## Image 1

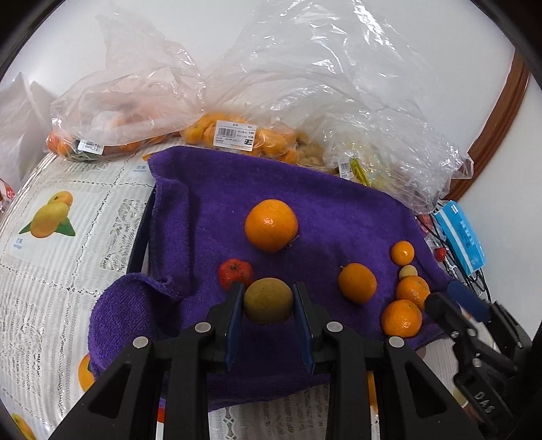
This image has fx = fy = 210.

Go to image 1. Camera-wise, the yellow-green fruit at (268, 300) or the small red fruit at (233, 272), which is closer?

the yellow-green fruit

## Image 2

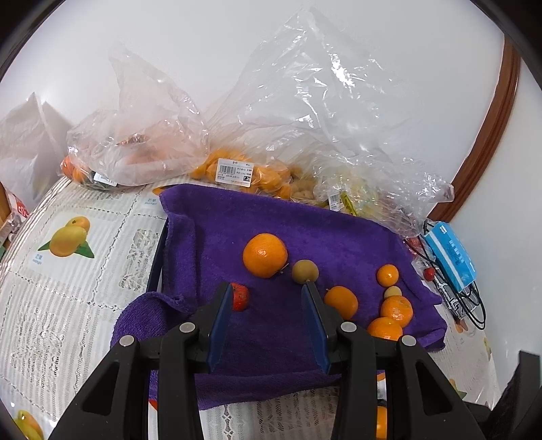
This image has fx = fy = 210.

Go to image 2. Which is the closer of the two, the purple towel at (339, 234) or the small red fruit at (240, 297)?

the small red fruit

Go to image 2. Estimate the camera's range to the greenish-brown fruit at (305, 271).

~202 mm

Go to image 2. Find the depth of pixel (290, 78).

~138 mm

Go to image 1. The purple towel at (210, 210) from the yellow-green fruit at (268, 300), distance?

~116 mm

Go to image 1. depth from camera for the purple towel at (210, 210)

~188 mm

